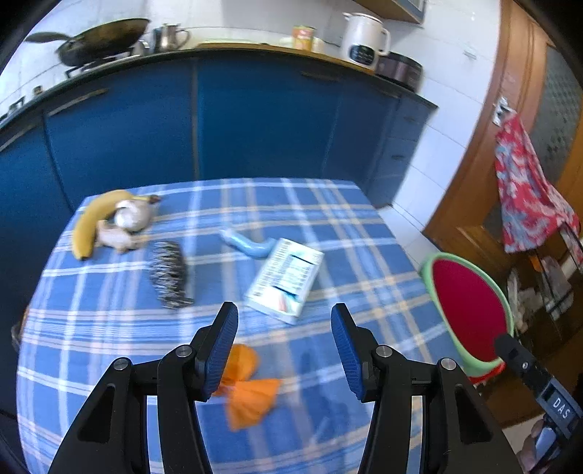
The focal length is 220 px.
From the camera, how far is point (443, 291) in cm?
40.4

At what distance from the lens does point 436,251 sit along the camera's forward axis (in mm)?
1193

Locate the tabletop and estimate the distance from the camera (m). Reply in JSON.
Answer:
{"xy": [109, 328], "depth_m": 0.168}

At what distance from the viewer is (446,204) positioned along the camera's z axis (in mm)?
1066

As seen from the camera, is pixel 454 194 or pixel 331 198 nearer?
pixel 331 198

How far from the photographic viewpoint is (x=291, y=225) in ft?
1.011

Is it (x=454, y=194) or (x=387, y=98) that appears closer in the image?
(x=387, y=98)

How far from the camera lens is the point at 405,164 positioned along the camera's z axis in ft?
3.851

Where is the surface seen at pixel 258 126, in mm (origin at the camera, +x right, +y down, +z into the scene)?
(-79, -342, 561)

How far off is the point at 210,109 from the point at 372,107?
0.630 meters

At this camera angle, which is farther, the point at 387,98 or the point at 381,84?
the point at 387,98

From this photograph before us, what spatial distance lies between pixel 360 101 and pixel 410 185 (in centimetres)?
81.1

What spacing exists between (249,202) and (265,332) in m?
0.202

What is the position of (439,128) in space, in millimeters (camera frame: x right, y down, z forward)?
(885, -694, 938)

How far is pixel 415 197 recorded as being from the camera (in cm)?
126.5

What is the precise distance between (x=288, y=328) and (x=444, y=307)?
42.6cm

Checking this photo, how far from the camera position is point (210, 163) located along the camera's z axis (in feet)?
1.850

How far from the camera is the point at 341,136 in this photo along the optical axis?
75.3 cm
